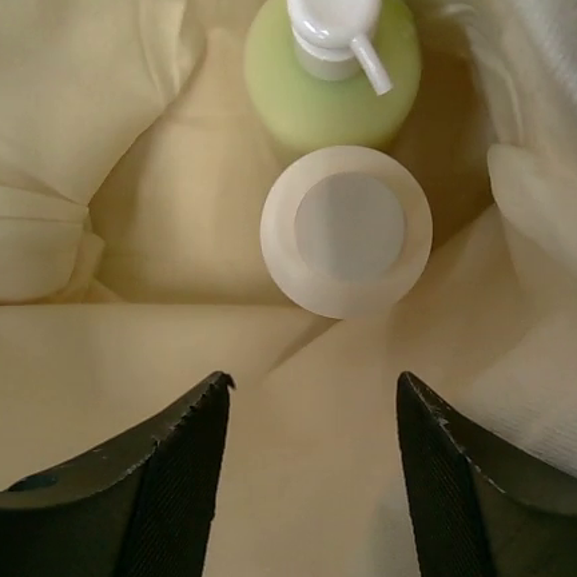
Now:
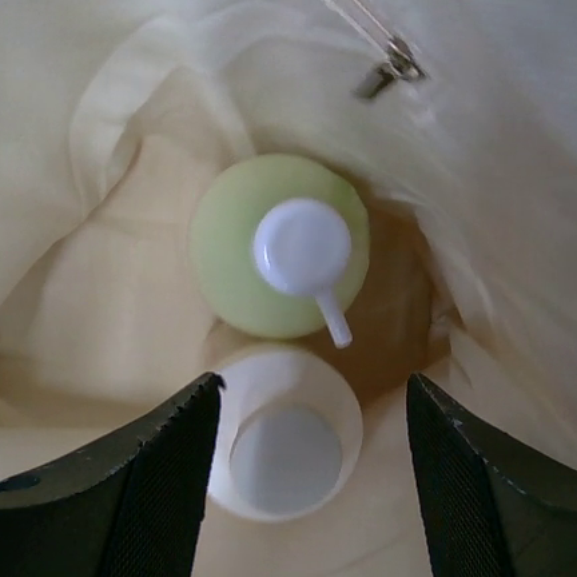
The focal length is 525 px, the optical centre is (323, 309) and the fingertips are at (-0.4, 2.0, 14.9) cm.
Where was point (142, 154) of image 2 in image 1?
[209, 52]
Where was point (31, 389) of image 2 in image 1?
[136, 280]
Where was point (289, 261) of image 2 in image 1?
[322, 4]
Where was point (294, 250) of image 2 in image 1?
out of view
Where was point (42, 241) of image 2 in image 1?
[129, 127]
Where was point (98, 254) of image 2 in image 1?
[180, 152]
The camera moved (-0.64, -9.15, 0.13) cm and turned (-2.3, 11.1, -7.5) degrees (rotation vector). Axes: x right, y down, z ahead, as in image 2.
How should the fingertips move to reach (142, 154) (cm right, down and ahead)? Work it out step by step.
In image 1: (209, 52)
Lens distortion: small
Corrected for the turn = (209, 52) rotated by (2.3, -11.1, 7.5) degrees = (133, -11)
Shift in y = -11 − 154 = -165 px
Pixels from centre = -11 − 309 = -320 px
Depth = (focal length × move down − pixels from centre × move ahead) / shift = (525 × (-9.15) − (-320) × 0.13) / (-165) = (-4803.75 − (-41.6)) / (-165) = -4762.15 / (-165) = 28.9 cm
Right of the camera = (x − centre x) × depth / focal length = (142 − 323) × 28.9 / 525 = -10.0 cm
Down from the camera = (y − centre y) × depth / focal length = (154 − 309) × 28.9 / 525 = -8.5 cm
From the fingertips = (right, down, depth) − fingertips = (-10.0, -8.5, 28.9) − (-0.4, 2.0, 14.9) = (-9.6, -10.5, 14.0) cm
Between the fingers? no
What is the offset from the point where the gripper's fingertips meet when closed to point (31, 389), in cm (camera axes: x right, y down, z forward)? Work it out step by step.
In image 1: (136, 280)
Lens distortion: small
Corrected for the turn = (136, 280) rotated by (2.3, -11.1, 7.5) degrees = (18, 221)
Shift in y = 221 − 389 = -168 px
Pixels from centre = 221 − 309 = -88 px
Depth = (focal length × move down − pixels from centre × move ahead) / shift = (525 × (-9.15) − (-88) × 0.13) / (-168) = (-4803.75 − (-11.44)) / (-168) = -4792.31 / (-168) = 28.5 cm
Right of the camera ≈ -16.0 cm
Down from the camera ≈ 4.4 cm
From the fingertips = (right, down, depth) − fingertips = (-16.0, 4.4, 28.5) − (-0.4, 2.0, 14.9) = (-15.6, 2.4, 13.6) cm
Between the fingers? no
